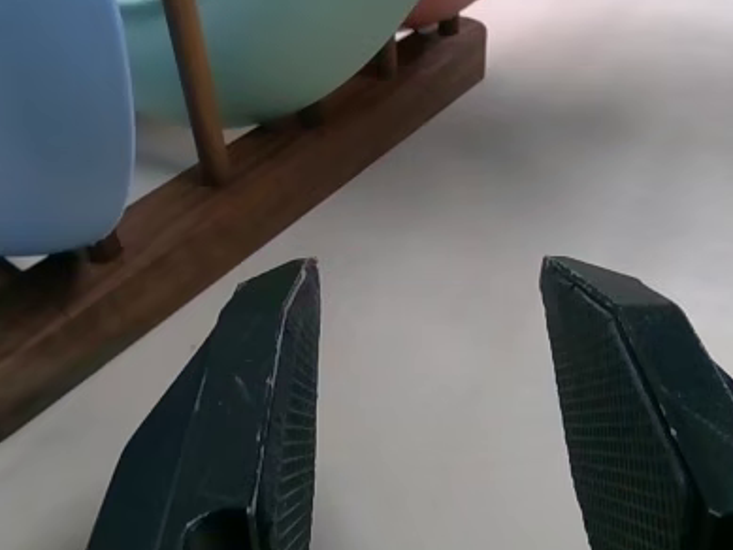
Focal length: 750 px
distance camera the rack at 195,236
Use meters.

It's about 0.192 m away.

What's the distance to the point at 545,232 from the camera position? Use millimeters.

The depth is 205 mm.

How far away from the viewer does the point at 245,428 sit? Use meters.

Somewhere near 0.069 m.

